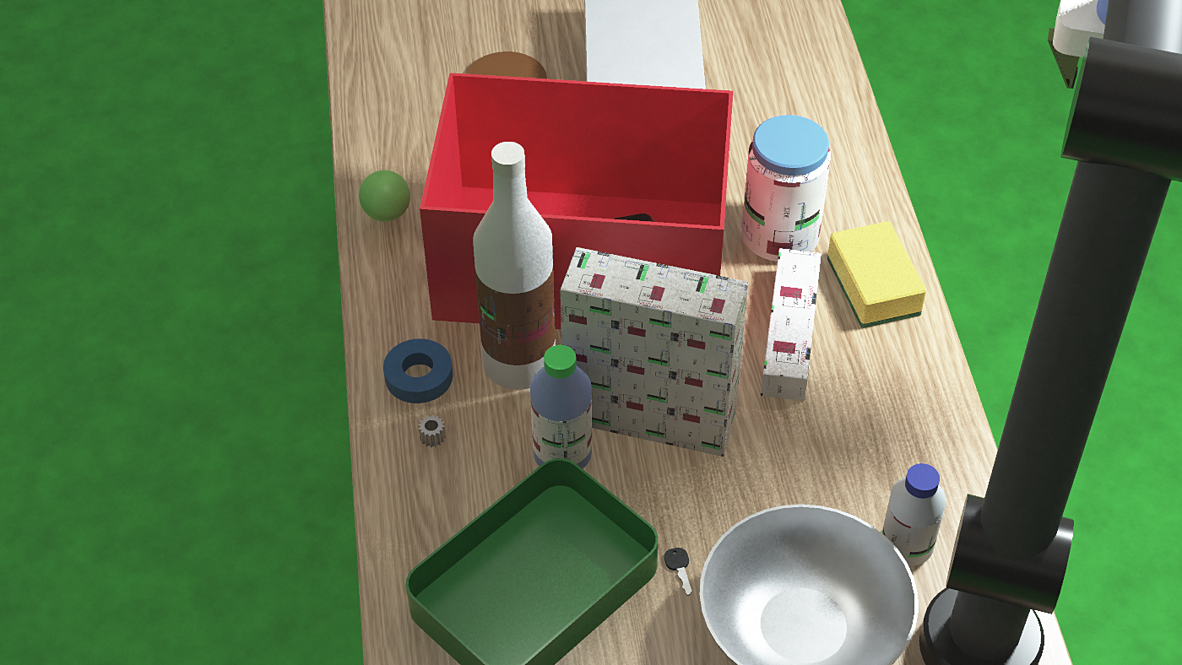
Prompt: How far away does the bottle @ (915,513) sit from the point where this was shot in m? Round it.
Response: 1.6

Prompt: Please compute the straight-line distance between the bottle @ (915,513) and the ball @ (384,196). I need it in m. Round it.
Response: 0.7

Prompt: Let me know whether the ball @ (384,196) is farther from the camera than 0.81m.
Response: Yes.

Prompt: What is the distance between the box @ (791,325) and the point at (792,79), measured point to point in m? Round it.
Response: 0.4

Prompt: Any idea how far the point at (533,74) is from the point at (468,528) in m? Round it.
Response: 0.7

